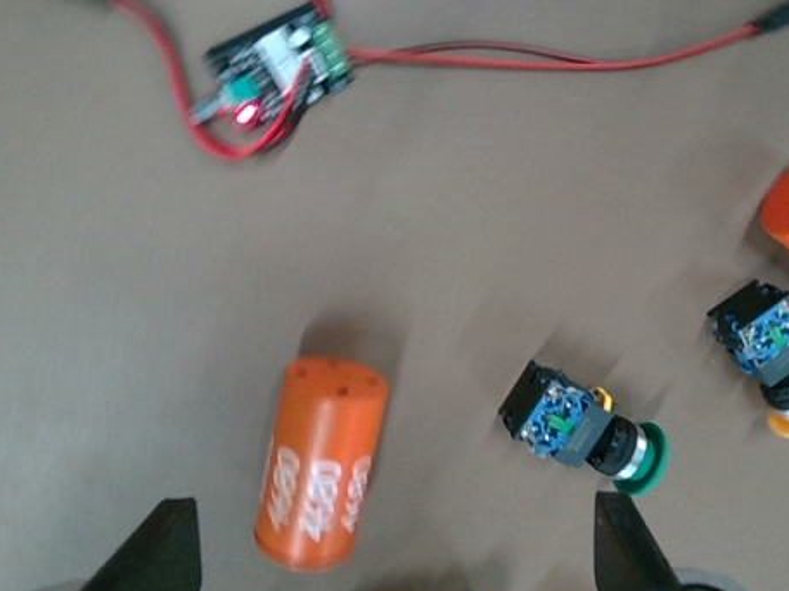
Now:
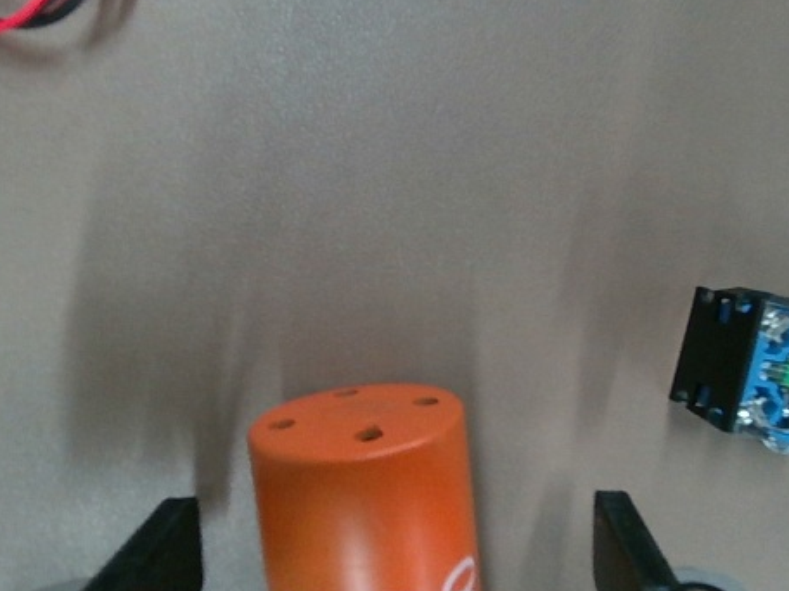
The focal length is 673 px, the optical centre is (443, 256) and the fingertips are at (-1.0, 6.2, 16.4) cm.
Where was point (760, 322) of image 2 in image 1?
[546, 390]
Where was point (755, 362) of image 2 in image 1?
[537, 408]
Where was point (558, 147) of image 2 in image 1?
[479, 269]
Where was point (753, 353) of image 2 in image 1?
[537, 404]
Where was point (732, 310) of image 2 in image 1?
[538, 379]
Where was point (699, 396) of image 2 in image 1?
[509, 416]
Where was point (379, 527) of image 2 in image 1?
[332, 428]
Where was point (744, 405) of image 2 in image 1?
[525, 428]
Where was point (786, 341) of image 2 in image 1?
[557, 403]
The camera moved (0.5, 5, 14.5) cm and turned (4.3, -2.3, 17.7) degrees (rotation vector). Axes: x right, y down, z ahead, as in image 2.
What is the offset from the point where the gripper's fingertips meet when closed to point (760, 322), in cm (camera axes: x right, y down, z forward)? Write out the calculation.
Match in image 1: (546, 390)
Lens distortion: small
Without the rotation = (546, 390) rotated by (-4.3, 2.3, -17.7) degrees = (620, 401)
Shift in x = 620 − 760 = -140 px
Pixels from centre = 620 − 443 = 177 px
Depth = (focal length × move right − pixels from centre × move ahead) / shift = (673 × 0.5 − 177 × 14.5) / (-140) = (336.5 − 2566.5) / (-140) = -2230 / (-140) = 15.9 cm
Right of the camera = (x − centre x) × depth / focal length = (760 − 443) × 15.9 / 673 = 7.5 cm
Down from the camera = (y − centre y) × depth / focal length = (322 − 256) × 15.9 / 673 = 1.6 cm
Offset = (right, down, depth) − fingertips = (7.5, 1.6, 15.9) − (-1.0, 6.2, 16.4) = (8.5, -4.6, -0.5) cm
Between the fingers? no
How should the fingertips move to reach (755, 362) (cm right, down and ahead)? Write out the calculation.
Match in image 1: (537, 408)
Lens distortion: small
Without the rotation = (537, 408) rotated by (-4.3, 2.3, -17.7) degrees = (617, 421)
Shift in x = 617 − 755 = -138 px
Pixels from centre = 617 − 443 = 174 px
Depth = (focal length × move right − pixels from centre × move ahead) / shift = (673 × 0.5 − 174 × 14.5) / (-138) = (336.5 − 2523) / (-138) = -2186.5 / (-138) = 15.8 cm
Right of the camera = (x − centre x) × depth / focal length = (755 − 443) × 15.8 / 673 = 7.3 cm
Down from the camera = (y − centre y) × depth / focal length = (362 − 256) × 15.8 / 673 = 2.5 cm
Offset = (right, down, depth) − fingertips = (7.3, 2.5, 15.8) − (-1.0, 6.2, 16.4) = (8.3, -3.7, -0.6) cm
Between the fingers? no
